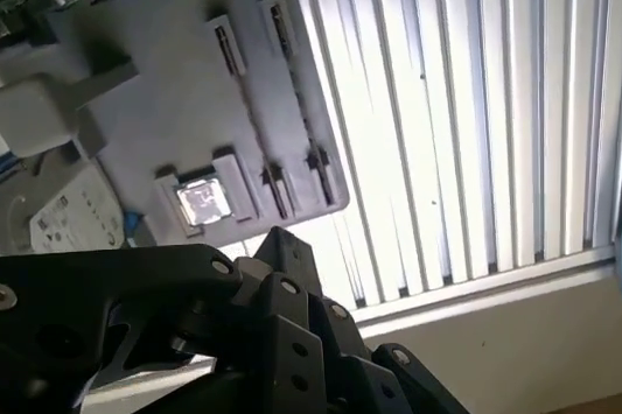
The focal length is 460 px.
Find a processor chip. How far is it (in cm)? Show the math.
Position in the image: (202, 197)
Edges: (195, 180), (211, 223)
Apparent size = sqrt((211 - 195)^2 + (223 - 180)^2) = 46 px
Actual size: about 3.6 cm
Distance from the camera = focal length * actual size / apparent size = 460 * 3.6 / 46 = 36.0 cm
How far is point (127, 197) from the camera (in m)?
0.358
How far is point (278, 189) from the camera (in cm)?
33.3
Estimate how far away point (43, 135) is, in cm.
19.9
